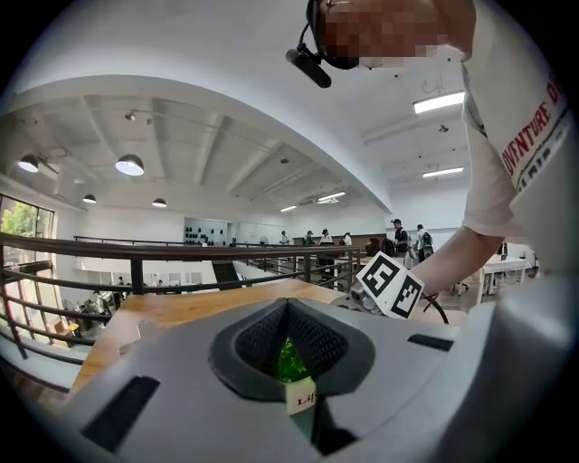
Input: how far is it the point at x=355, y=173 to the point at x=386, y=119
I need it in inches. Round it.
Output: approx 68 in
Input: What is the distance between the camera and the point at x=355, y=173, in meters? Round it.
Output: 2.05 m from the camera.
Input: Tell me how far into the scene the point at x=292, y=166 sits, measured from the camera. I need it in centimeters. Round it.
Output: I'd say 430 cm.
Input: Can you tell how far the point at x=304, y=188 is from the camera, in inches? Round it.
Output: 223 in.
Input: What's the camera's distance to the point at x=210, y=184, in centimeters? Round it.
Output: Its depth is about 549 cm.
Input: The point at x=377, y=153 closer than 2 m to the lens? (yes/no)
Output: no
